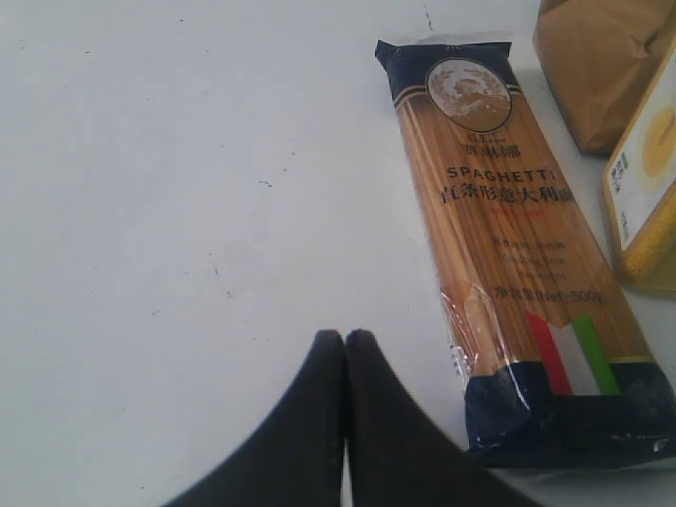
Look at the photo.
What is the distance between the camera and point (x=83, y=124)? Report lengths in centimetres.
36 cm.

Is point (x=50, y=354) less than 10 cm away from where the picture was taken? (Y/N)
N.

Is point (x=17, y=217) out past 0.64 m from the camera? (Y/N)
N.

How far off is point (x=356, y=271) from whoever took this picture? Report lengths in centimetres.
28 cm.

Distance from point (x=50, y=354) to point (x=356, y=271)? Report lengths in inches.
6 in.

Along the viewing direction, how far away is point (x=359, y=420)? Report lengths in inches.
3 in.

